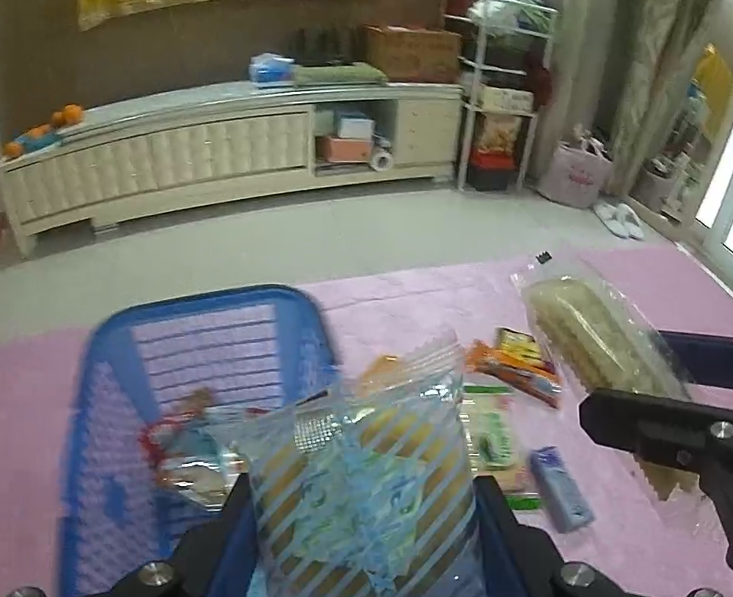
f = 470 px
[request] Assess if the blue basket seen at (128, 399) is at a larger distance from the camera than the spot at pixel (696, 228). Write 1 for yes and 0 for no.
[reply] 0
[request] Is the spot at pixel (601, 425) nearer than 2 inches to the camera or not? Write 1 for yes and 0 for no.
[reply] 0
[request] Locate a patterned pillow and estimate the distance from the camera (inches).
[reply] I'd need a view that shows the patterned pillow, and this one doesn't.
